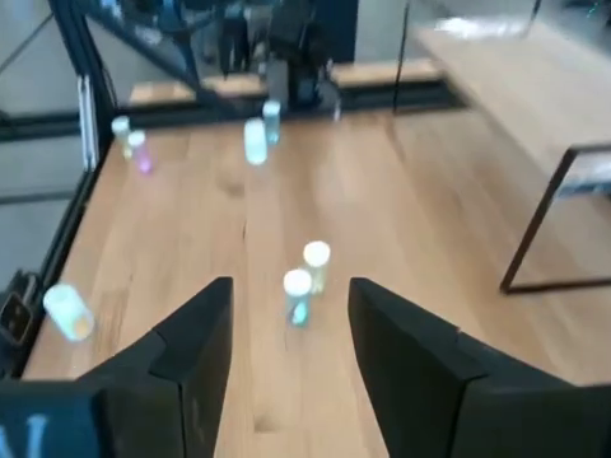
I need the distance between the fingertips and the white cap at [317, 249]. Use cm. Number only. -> 33
